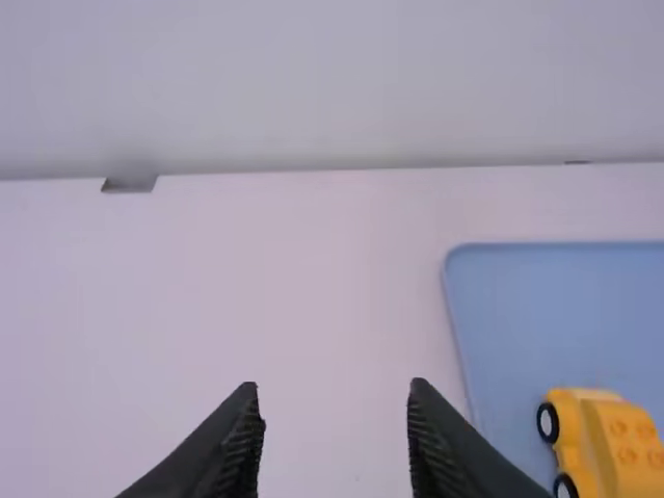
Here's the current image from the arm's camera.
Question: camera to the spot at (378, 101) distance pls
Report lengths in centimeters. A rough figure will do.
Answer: 47 cm

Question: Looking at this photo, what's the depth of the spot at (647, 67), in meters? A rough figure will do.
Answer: 0.45 m

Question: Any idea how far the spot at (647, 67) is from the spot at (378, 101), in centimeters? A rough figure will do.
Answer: 30 cm

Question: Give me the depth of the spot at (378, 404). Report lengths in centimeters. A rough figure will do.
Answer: 32 cm

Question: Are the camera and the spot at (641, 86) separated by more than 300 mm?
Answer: yes

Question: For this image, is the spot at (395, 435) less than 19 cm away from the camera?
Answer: no

